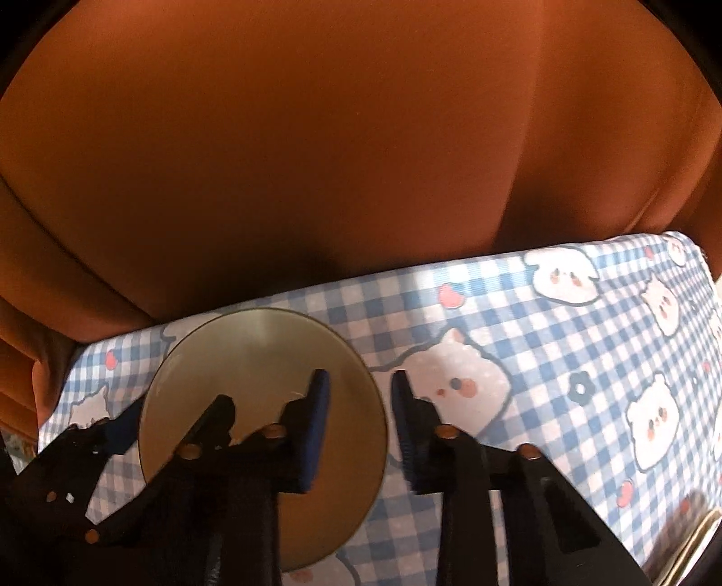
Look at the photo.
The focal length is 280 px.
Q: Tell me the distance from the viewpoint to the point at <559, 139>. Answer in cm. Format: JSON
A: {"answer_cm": 13.8}
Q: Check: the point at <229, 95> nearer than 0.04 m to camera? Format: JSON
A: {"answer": false}
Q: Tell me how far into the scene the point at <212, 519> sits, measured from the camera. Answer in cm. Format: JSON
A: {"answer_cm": 4.9}
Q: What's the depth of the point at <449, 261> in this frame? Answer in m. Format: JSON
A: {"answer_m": 0.230}
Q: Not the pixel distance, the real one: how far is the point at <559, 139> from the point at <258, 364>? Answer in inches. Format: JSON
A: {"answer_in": 10.3}
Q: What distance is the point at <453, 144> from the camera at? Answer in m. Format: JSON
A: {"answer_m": 0.145}
